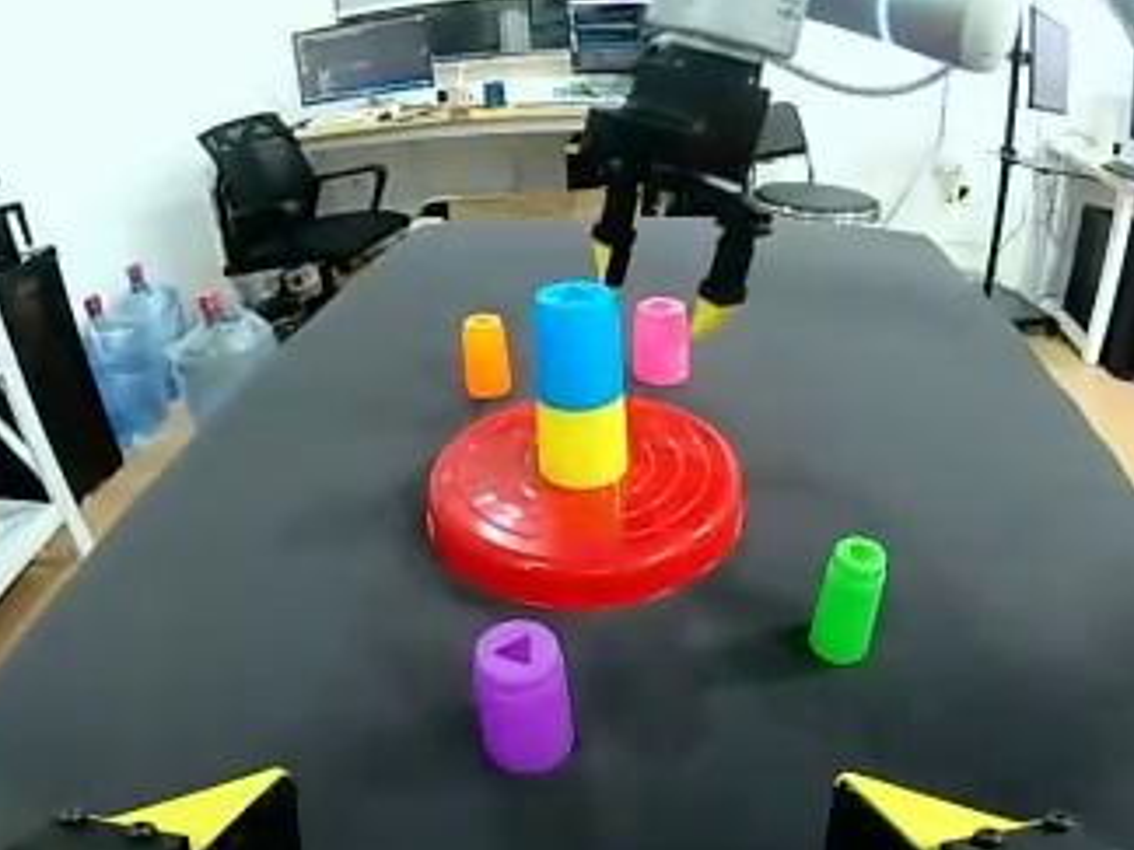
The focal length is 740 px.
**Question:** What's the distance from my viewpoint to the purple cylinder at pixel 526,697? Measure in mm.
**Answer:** It's 254 millimetres away.

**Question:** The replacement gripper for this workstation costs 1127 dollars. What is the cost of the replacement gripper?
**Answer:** 1127 dollars

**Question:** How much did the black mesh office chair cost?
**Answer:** Can't tell from the photo.

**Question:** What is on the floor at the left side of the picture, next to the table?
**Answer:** Those are large clear-blue water jugs with red caps.

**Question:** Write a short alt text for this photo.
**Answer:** Colorful plastic cups stand on and around a red disc on a dark table, with a robot gripper behind them.

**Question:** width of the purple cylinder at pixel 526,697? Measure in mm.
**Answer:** The purple cylinder at pixel 526,697: about 35 millimetres.

